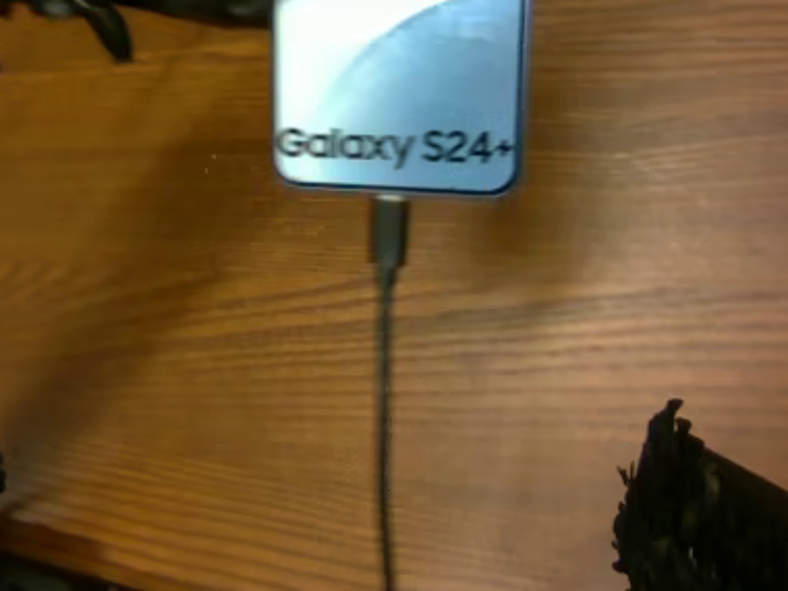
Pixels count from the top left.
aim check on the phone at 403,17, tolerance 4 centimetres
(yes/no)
no
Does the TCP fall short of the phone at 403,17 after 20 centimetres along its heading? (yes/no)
no
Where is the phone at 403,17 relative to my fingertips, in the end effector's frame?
2.4 centimetres to the right / 4.4 centimetres up / 11.8 centimetres forward
